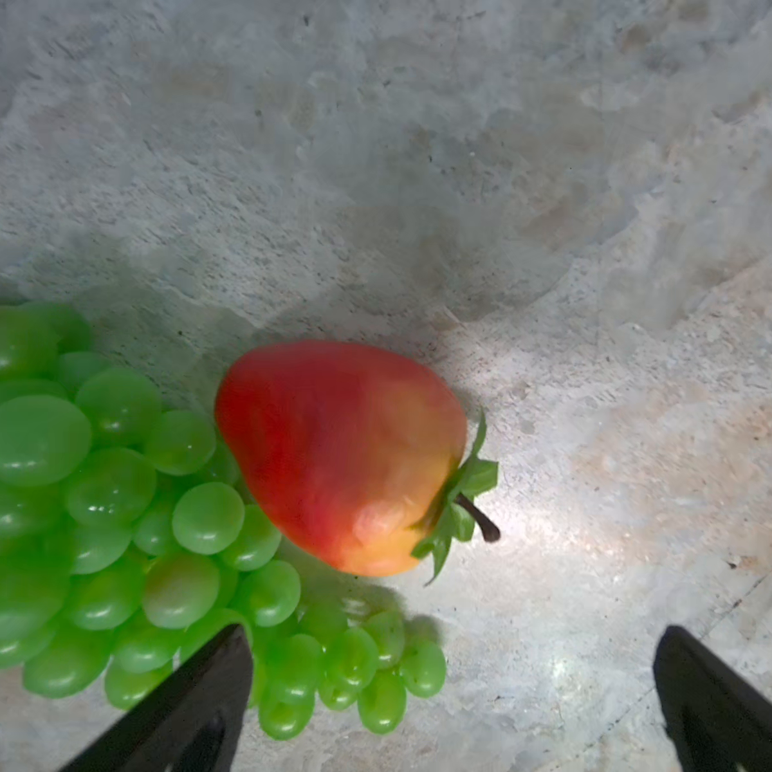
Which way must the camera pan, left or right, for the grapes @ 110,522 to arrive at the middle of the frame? left
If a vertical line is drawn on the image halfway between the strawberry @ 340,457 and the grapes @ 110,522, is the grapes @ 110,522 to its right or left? left
